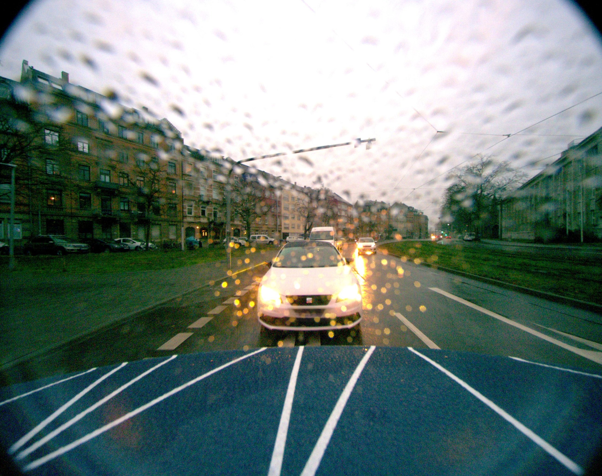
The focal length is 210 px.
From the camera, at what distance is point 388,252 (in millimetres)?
18458

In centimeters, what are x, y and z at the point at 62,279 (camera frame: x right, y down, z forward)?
(-977, 157, 861)

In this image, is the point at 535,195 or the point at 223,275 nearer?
the point at 223,275

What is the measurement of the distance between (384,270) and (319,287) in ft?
25.0

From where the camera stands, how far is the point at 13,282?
24.7 ft

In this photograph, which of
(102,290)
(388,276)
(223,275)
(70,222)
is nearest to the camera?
(102,290)

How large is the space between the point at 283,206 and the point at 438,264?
51.4m

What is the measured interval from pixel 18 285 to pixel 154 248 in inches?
545

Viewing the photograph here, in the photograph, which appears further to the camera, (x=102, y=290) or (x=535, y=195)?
(x=535, y=195)

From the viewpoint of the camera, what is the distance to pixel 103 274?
9.31 metres

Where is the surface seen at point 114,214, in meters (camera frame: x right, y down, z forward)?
(-25.73, -3.48, 29.00)

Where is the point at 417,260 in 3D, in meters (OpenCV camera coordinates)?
(6.60, 1.16, 12.14)

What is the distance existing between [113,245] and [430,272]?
24.4 m

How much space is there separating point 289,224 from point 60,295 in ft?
184

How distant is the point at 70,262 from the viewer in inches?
527

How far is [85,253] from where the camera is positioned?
17.6 metres

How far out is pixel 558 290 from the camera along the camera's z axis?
217 inches

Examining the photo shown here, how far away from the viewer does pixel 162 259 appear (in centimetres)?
1538

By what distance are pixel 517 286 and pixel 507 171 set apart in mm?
45257

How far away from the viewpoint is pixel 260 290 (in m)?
3.62

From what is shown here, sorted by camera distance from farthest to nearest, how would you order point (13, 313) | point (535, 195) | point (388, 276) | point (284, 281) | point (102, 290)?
point (535, 195) > point (388, 276) > point (102, 290) > point (13, 313) > point (284, 281)

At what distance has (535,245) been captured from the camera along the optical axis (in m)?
22.9

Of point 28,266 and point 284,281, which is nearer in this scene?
point 284,281
